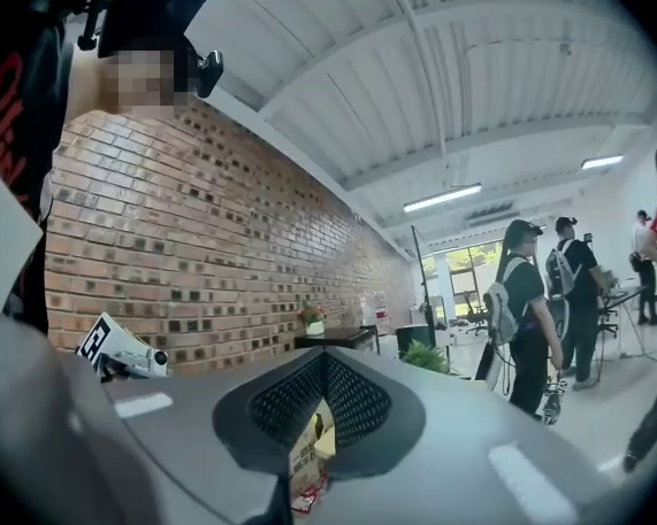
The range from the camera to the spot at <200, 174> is 71.3 centimeters.
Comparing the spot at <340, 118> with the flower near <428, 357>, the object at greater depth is the spot at <340, 118>.
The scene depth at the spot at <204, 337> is 61.5 centimeters.
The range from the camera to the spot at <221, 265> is 75.6 centimeters.
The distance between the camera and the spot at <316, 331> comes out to 106.1 centimeters.
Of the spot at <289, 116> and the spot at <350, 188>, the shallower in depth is the spot at <289, 116>.
